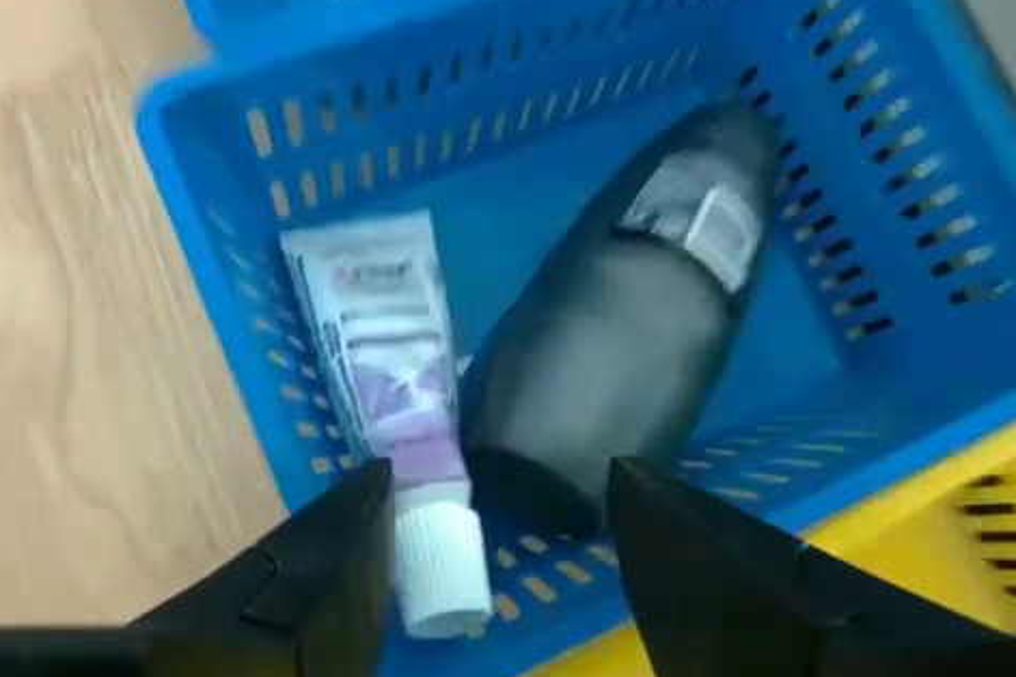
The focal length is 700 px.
Rotate the picture 90 degrees clockwise. Does the dark grey bottle at column 598, row 365 end up below or above the white tube?
Options: above | below

below

Starting at the dark grey bottle at column 598, row 365 in the picture, which direction, left or right, leads horizontally to the white tube?
Options: left | right

left

